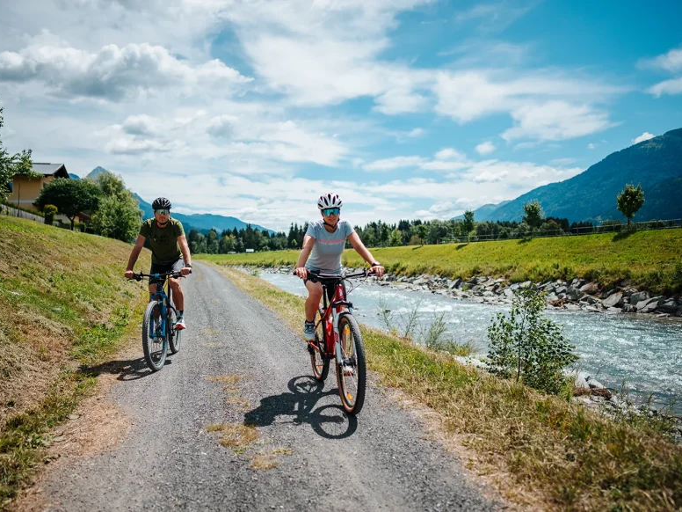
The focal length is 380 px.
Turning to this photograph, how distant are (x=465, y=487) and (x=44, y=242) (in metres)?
21.5

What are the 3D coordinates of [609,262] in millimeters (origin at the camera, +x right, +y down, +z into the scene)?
(19423, 493, 27060)

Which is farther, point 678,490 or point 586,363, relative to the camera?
point 586,363

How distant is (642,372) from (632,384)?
1266 millimetres

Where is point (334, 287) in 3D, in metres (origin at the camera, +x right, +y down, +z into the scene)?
(-0.11, 0.52, 6.18)

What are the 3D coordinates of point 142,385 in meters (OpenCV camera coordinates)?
(-3.40, 2.23, 6.47)

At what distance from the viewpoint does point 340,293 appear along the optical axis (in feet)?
19.4

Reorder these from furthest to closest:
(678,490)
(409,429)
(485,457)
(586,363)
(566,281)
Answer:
(566,281) > (586,363) > (409,429) > (485,457) > (678,490)

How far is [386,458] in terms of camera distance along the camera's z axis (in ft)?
13.4

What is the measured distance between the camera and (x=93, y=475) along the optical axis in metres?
3.77

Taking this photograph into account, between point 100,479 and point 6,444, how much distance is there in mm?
1308

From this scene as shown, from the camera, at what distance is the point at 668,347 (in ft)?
40.6

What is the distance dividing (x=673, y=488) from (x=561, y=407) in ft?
5.66

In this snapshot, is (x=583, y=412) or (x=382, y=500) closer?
(x=382, y=500)

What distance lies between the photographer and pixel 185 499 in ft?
11.2

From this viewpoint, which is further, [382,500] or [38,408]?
[38,408]

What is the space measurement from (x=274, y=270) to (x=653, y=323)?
226 ft

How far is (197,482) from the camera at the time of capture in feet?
12.0

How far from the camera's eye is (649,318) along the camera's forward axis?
17.8 meters

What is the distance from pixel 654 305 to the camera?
19263 mm

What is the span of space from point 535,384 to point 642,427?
2.50 m

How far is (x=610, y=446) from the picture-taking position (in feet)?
11.7

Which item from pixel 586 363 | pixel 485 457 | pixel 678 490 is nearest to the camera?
pixel 678 490
